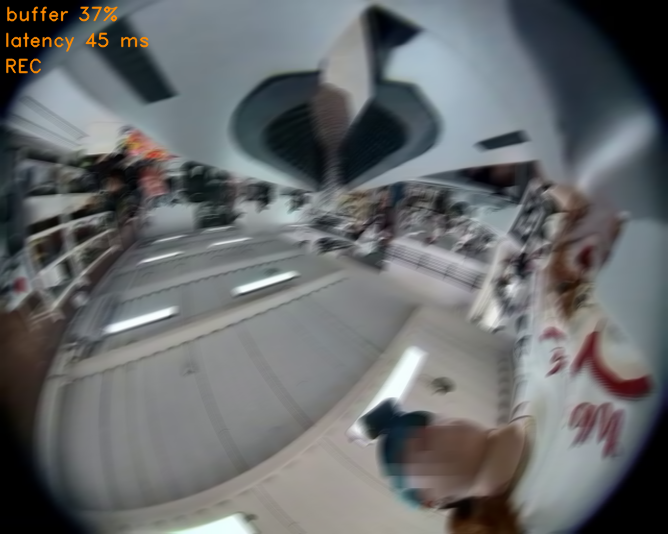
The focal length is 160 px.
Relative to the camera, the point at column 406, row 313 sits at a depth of 2.89 m.
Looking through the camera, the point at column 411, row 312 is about 2.92 m away.
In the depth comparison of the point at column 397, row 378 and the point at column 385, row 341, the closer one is the point at column 397, row 378.
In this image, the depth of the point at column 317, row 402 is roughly 1.36 m.
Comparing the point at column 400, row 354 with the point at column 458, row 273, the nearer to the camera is the point at column 400, row 354.
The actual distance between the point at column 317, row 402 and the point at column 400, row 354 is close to 1.34 m.
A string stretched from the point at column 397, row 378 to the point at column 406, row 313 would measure 1.78 m.
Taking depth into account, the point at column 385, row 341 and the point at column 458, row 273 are 7.13 m apart.
